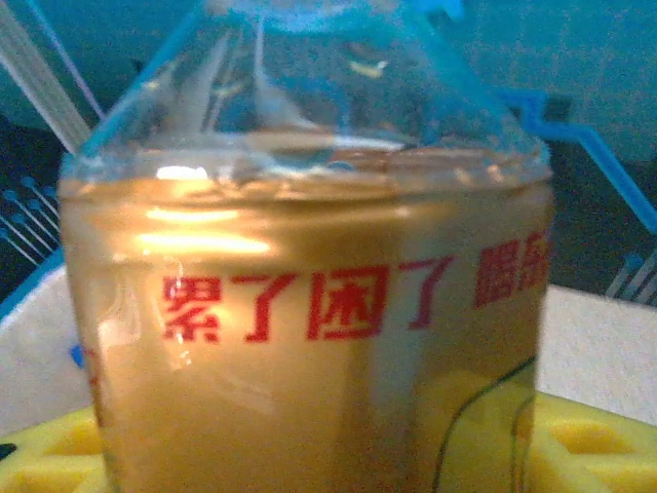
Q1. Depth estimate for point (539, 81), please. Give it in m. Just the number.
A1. 0.396

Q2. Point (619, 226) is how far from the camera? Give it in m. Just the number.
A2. 0.477

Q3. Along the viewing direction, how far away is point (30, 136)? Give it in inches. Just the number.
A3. 27.6

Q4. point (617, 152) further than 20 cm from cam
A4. Yes.

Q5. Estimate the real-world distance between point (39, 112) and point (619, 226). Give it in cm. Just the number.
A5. 91.7

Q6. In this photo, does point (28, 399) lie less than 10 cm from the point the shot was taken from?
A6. No.

